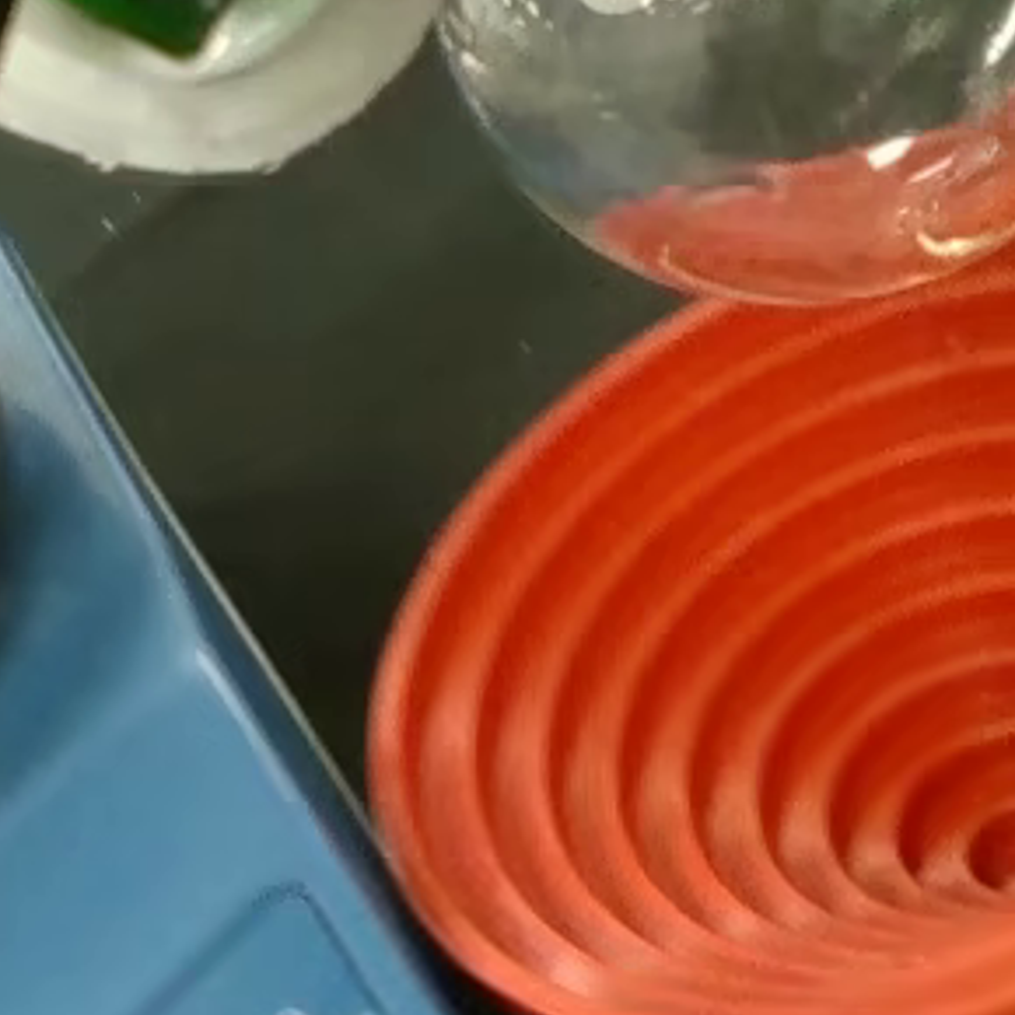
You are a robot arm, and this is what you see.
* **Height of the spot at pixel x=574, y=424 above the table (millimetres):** 48
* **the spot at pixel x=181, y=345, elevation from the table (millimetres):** 0
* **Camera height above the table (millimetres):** 171
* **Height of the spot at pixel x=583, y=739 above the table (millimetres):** 34
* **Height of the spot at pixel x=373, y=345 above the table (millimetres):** 0
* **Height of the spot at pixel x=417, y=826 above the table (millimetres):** 47
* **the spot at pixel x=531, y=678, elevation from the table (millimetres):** 39
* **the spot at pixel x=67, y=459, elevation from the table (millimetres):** 59
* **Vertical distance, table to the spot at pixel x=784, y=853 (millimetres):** 21
